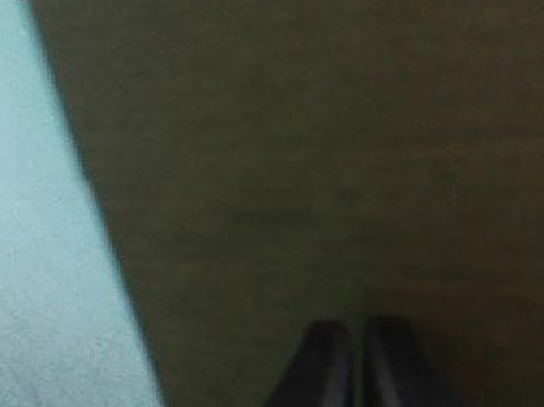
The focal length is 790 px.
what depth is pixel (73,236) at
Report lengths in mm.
Close to 517 mm.
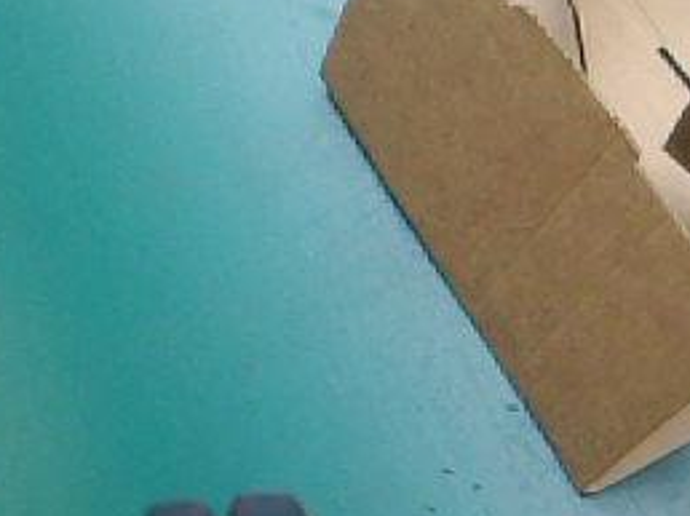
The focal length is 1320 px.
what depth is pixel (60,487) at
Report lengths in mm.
Close to 465 mm.
